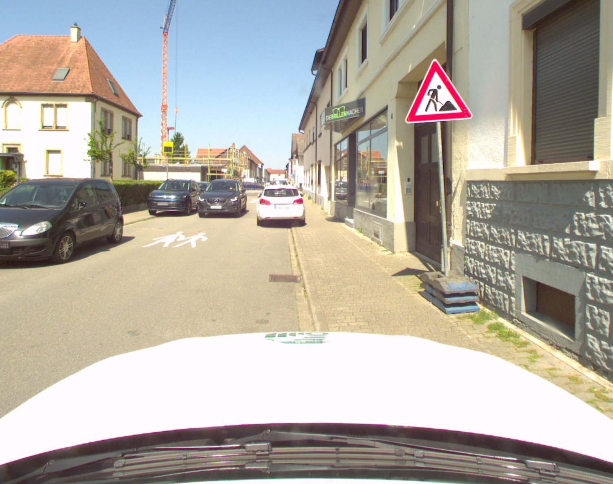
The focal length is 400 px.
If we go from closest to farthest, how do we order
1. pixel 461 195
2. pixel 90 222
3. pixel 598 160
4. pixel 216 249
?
1. pixel 598 160
2. pixel 461 195
3. pixel 90 222
4. pixel 216 249

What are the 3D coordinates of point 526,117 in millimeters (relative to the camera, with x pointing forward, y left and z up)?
(4064, -2275, 1282)

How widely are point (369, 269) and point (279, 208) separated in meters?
7.35

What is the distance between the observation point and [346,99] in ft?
47.3

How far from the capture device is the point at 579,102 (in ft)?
11.0

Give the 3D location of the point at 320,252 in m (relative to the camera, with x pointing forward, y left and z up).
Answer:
(9.03, -0.31, -0.19)

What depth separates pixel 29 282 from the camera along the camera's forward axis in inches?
231

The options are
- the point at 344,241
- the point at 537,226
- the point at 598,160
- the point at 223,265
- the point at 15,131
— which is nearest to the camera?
the point at 598,160

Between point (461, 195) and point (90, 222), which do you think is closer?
point (461, 195)

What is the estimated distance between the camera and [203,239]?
10.8 meters

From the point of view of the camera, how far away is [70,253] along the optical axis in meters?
7.59

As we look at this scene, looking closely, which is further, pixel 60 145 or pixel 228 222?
pixel 60 145

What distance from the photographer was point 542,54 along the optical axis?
3.77m

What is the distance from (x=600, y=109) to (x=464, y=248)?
8.34ft

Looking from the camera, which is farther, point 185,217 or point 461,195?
point 185,217

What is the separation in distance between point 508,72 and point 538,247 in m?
1.85

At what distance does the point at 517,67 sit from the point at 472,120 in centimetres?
98

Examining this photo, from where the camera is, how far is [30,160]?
28.2 meters

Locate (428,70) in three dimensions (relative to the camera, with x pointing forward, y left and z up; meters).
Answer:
(4.68, -1.50, 2.09)

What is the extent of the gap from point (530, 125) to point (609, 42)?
1212 millimetres

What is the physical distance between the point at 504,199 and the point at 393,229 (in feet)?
13.8

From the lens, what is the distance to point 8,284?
5.66m

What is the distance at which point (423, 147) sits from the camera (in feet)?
27.3
